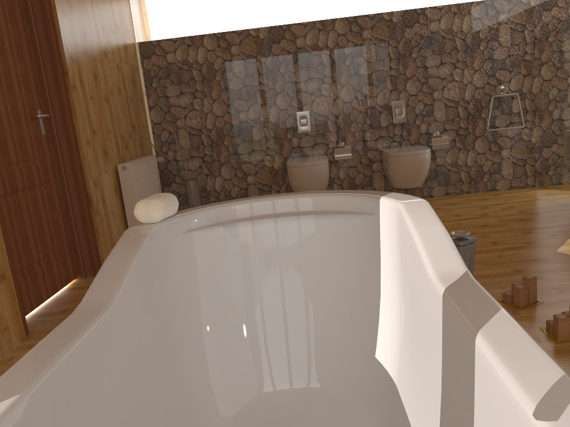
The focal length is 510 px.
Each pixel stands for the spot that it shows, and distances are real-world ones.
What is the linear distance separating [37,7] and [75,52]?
0.35m

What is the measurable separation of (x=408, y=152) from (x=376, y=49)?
1.04 metres

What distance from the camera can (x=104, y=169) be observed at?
3650mm

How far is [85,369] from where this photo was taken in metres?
0.97

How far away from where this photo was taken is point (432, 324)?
1088mm

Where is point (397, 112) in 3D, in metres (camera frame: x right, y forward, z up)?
(1.03, 4.65, 0.93)

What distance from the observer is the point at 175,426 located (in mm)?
1330

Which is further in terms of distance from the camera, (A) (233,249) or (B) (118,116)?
(B) (118,116)

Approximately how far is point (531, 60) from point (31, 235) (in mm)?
4268

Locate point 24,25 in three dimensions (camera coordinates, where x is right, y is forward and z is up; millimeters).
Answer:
(-1575, 3059, 1134)

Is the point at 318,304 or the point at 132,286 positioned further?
the point at 318,304

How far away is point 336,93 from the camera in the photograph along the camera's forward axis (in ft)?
15.2

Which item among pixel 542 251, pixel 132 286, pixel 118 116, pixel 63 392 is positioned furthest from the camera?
pixel 118 116

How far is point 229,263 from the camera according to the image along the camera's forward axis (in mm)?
1676

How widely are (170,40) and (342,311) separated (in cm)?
372

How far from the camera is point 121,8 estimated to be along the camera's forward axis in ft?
14.2

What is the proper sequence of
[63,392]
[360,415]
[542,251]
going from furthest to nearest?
[542,251], [360,415], [63,392]

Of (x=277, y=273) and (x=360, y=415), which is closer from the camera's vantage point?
(x=360, y=415)

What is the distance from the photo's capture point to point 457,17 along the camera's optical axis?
4.47m

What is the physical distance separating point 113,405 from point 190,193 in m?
3.49

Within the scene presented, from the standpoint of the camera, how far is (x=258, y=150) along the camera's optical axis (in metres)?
4.78

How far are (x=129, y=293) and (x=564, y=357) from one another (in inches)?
60.4

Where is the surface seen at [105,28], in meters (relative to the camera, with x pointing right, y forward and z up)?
(-1.40, 3.95, 1.45)
